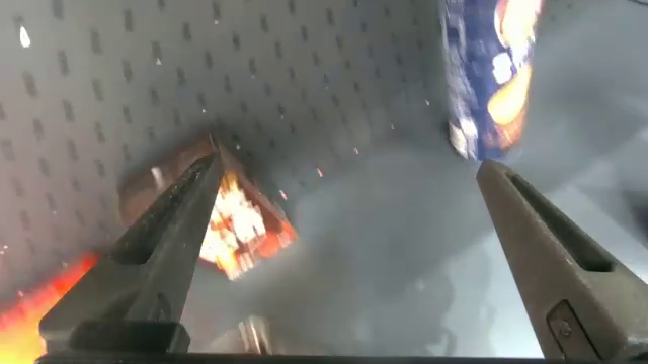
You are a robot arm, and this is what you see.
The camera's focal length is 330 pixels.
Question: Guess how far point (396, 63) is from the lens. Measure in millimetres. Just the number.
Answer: 329

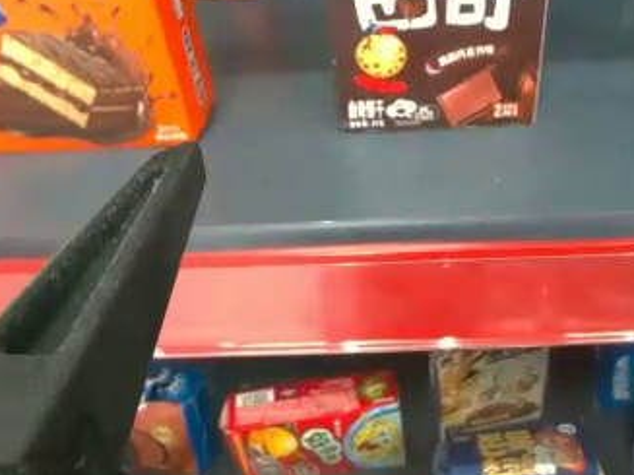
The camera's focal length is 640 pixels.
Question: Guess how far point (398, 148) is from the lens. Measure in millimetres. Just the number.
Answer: 278

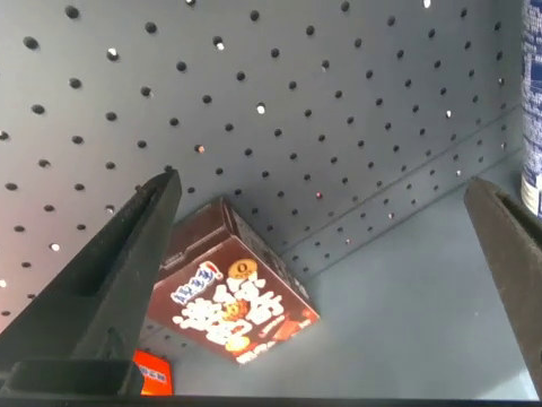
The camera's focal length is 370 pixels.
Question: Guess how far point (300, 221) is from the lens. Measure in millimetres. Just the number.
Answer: 321

